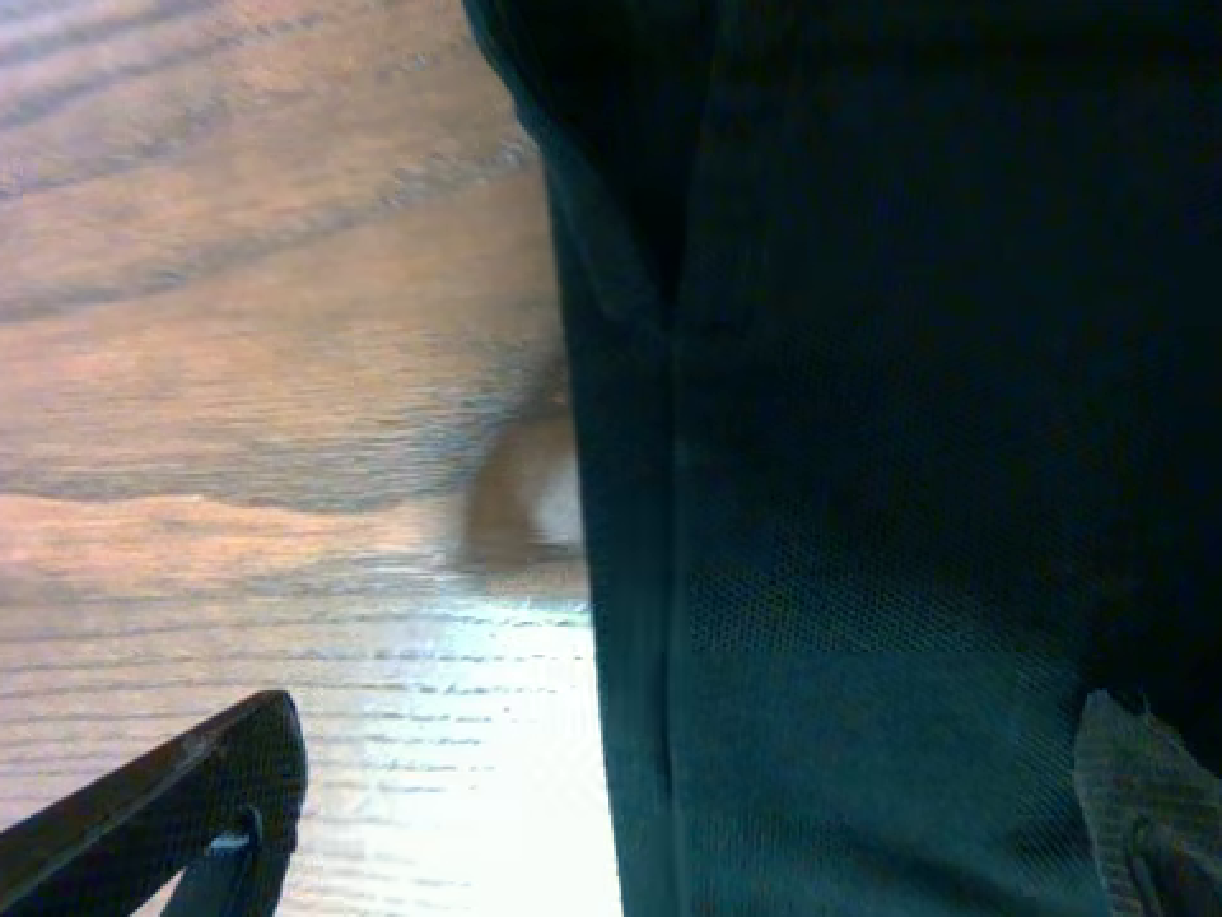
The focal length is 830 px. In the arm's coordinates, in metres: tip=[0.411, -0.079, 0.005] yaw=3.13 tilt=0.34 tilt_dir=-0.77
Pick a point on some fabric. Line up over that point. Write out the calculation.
Fabric: pixel (1032, 278)
Going straight down, the gripper lands at: (707, 702)
Gap right in the image ≈ 0.035 m
Gap up in the image ≈ 0.054 m
Image right, in the arm's axes = (cos(yaw), sin(yaw)) = (cos(3.13), sin(3.13)) = (-1.000, 0.012)
Image up, in the arm's axes = (-sin(yaw), cos(yaw)) = (-0.012, -1.000)
Move = gap right · image right + gap up · image up = 0.035 · (-1.000, 0.012) + 0.054 · (-0.012, -1.000) = (-0.036, -0.054) m
New position = tip + move = (0.411, -0.079) + (-0.036, -0.054) = (0.375, -0.133) m
Distance to move = √((-0.036)² + (-0.054)²) = 0.065 m
Already lined up (within 0.02 m)? 0.065 ≥ 0.02, so no
